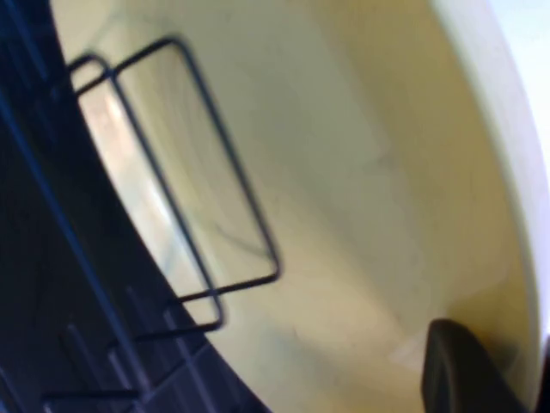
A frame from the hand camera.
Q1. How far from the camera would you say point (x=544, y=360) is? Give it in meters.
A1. It's about 0.095m away.

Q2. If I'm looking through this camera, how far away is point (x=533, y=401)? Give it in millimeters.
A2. Close to 97mm.

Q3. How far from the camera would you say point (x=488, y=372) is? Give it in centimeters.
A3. 8.9cm or so.

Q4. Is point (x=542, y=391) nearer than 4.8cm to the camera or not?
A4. No

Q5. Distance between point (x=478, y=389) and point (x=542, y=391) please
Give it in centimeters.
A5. My estimate is 2.0cm.

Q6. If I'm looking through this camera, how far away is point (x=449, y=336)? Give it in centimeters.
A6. Estimated at 10.2cm.

